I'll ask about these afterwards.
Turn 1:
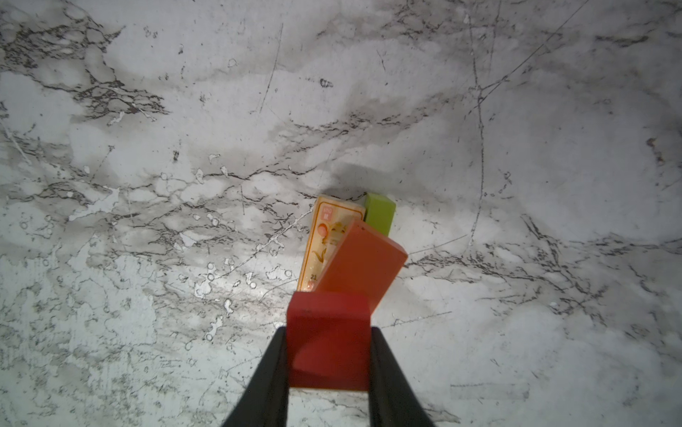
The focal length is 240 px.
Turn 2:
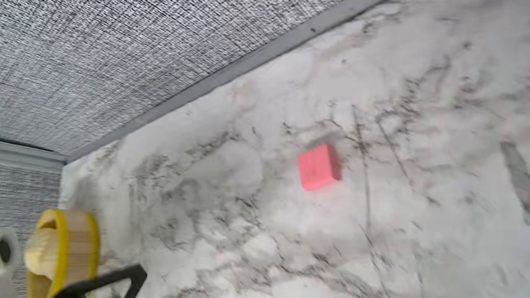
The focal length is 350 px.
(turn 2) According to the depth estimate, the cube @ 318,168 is 11 inches from the camera.
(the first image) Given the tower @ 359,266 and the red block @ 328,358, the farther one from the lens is the tower.
